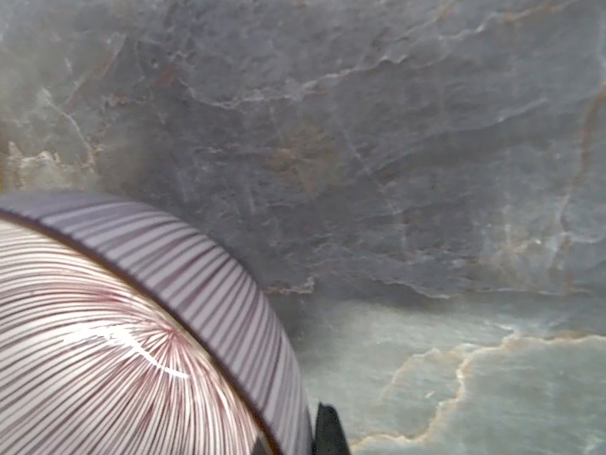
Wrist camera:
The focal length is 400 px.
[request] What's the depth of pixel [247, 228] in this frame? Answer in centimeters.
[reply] Around 12.5 centimeters.
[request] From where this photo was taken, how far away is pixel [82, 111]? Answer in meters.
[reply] Roughly 0.124 meters from the viewpoint.
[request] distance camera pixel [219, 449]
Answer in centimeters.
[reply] I'd say 13.5 centimeters.
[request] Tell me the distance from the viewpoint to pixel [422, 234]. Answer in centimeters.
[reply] Roughly 11.1 centimeters from the viewpoint.
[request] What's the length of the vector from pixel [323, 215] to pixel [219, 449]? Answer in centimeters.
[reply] Roughly 8.0 centimeters.
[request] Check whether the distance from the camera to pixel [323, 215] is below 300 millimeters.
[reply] yes
